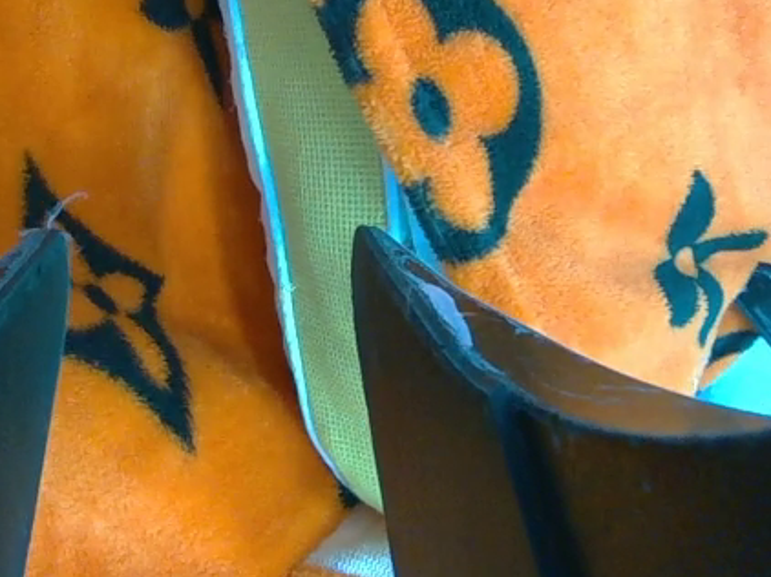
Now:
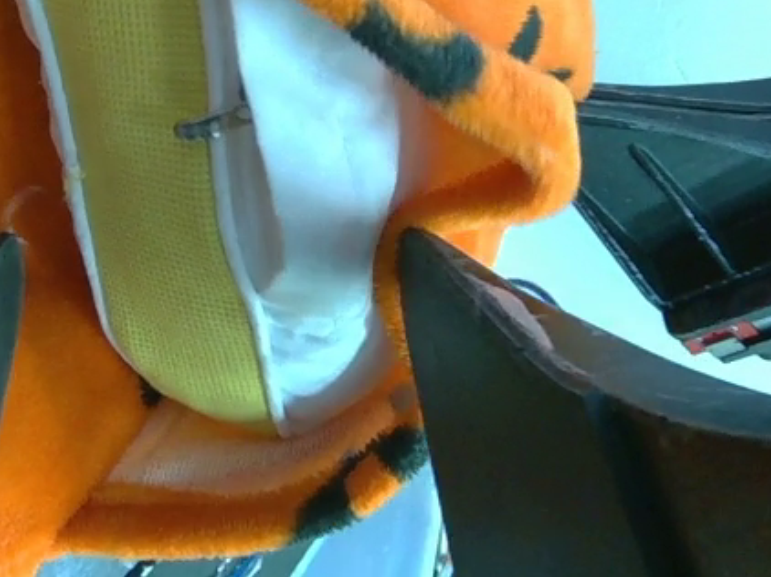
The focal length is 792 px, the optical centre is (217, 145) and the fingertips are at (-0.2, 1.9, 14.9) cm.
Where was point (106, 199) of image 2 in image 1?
[311, 308]
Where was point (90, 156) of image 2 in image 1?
[297, 271]
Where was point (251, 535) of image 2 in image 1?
out of view
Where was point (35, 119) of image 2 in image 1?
[253, 250]
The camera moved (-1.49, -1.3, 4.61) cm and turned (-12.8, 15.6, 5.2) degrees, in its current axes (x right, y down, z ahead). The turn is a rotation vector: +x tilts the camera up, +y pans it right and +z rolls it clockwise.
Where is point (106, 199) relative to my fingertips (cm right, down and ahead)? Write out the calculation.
In image 1: (311, 308)
Lens distortion: small
Corrected for the turn = (311, 308) rotated by (12.8, -15.6, -5.2) degrees = (100, 129)
Shift in y = 129 - 199 = -70 px
Pixels from centre = 129 - 145 = -16 px
Depth = (focal length * move down - pixels from centre * move ahead) / shift = (792 * (-1.3) - (-16) * 4.61) / (-70) = (-1029.6 - (-73.76)) / (-70) = -955.84 / (-70) = 13.7 cm
Right of the camera = (x - centre x) * depth / focal length = (106 - 217) * 13.7 / 792 = -1.9 cm
Down from the camera = (y - centre y) * depth / focal length = (199 - 145) * 13.7 / 792 = 0.9 cm
From the fingertips = (right, down, depth) - fingertips = (-1.9, 0.9, 13.7) - (-0.2, 1.9, 14.9) = (-1.7, -1.0, -1.2) cm
Is that point where the fingertips would close? maybe
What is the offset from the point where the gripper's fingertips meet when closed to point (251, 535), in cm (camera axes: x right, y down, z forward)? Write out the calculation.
In image 1: out of view, so can't triangulate
Estimated depth: about 16.1 cm
Right of the camera = (x - centre x) * depth / focal length = (251 - 217) * 16.1 / 792 = 0.7 cm
Down from the camera = (y - centre y) * depth / focal length = (535 - 145) * 16.1 / 792 = 7.9 cm
From the fingertips = (right, down, depth) - fingertips = (0.7, 7.9, 16.1) - (-0.2, 1.9, 14.9) = (0.9, 6.0, 1.2) cm
Is that point where the fingertips would close? no
